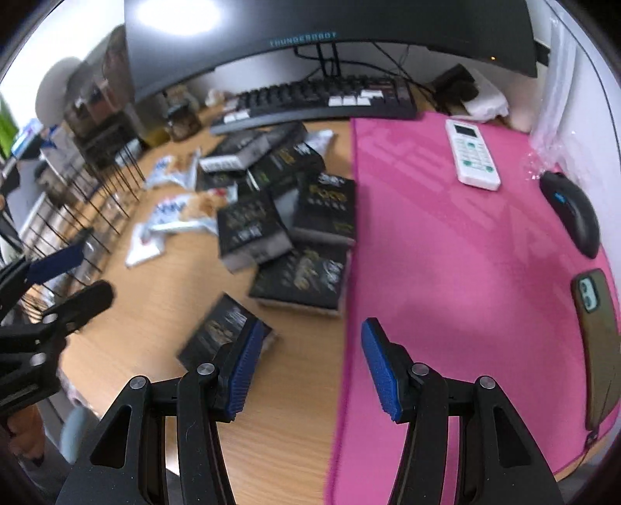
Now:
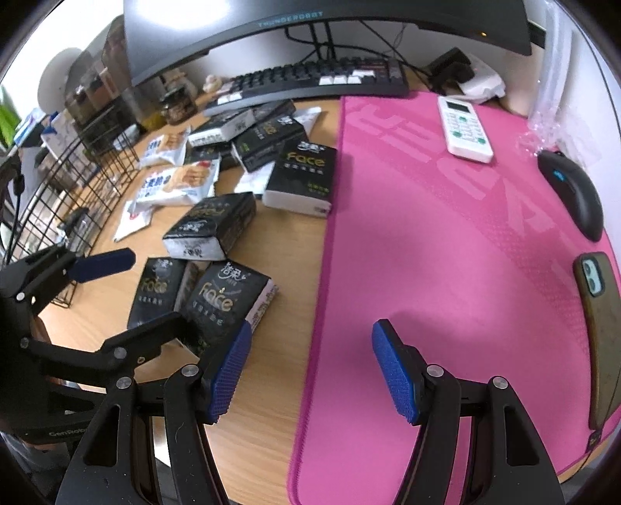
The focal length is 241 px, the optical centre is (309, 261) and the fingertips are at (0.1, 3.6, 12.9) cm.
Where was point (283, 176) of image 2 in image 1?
[309, 213]
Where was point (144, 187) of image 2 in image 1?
[157, 213]
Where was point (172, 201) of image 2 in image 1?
[187, 229]
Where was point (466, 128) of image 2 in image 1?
[475, 156]
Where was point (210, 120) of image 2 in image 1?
[222, 143]
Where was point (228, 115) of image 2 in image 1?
[241, 139]
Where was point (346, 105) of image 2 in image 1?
[357, 128]
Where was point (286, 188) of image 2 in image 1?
[312, 226]
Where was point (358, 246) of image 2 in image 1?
[381, 282]
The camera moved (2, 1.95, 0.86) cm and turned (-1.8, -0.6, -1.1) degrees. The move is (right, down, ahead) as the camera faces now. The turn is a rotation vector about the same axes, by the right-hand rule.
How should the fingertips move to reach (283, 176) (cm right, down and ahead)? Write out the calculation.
Match in image 1: (309, 213)
Lens distortion: small
With the camera's turn undone = (309, 213) rotated by (1.8, 0.6, 1.1) degrees = (313, 205)
Disparity in x = 313 − 283 = 30 px
Pixels from centre = 313 − 309 = 4 px
Depth = (focal length × move right − pixels from centre × move ahead) / disparity = (241 × 2 − 4 × 0.86) / 30 = (482 − 3.44) / 30 = 478.56 / 30 = 16.0 cm
Right of the camera ≈ -1.8 cm
Down from the camera ≈ -5.9 cm
Offset = (right, down, depth) − fingertips = (-1.8, -5.9, 16.0) − (0.1, 3.6, 12.9) = (-1.9, -9.5, 3.1) cm
Between the fingers? no
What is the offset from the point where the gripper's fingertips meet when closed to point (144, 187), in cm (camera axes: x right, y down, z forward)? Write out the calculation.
Match in image 1: (157, 213)
Lens distortion: too large to triangulate
Depth by eye ≈ 20.4 cm
Right of the camera ≈ -17.6 cm
Down from the camera ≈ -7.9 cm
Offset = (right, down, depth) − fingertips = (-17.6, -7.9, 20.4) − (0.1, 3.6, 12.9) = (-17.7, -11.5, 7.5) cm
Between the fingers? no
